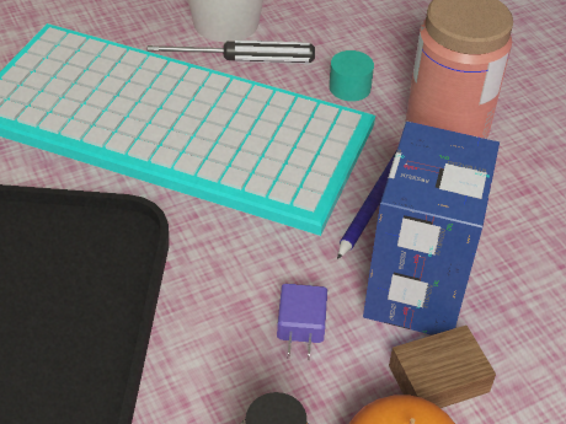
| depth of the box at column 430, row 227 | 55.7 centimetres |
| nearest pick (the spot at column 325, row 89, the spot at column 492, row 57) | the spot at column 492, row 57 |
| the jar at column 460, row 63 camera depth | 67.7 centimetres |
